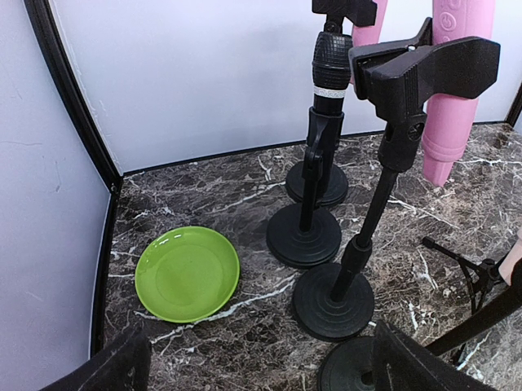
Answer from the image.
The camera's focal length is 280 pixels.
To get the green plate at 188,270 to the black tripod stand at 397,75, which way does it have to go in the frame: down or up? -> Up
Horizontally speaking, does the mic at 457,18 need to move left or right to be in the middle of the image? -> Left
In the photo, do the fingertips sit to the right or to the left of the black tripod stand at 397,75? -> Left
